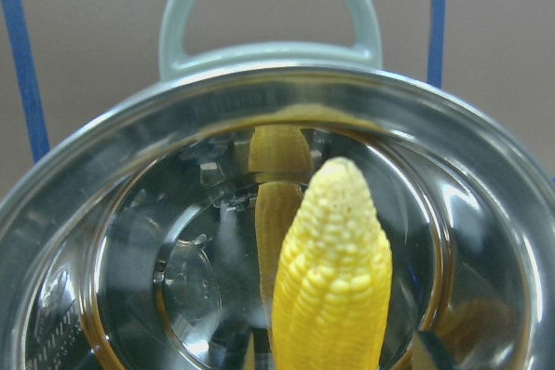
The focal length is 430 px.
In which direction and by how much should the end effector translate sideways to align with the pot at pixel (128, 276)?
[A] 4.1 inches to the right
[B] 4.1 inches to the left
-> [B]
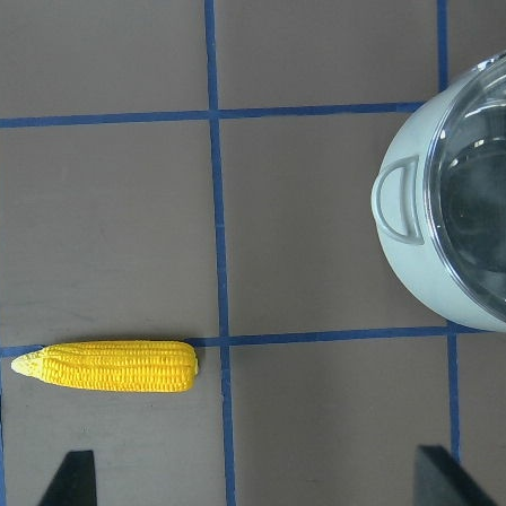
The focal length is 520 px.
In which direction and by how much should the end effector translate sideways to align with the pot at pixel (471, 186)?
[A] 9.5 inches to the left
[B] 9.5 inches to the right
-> [B]
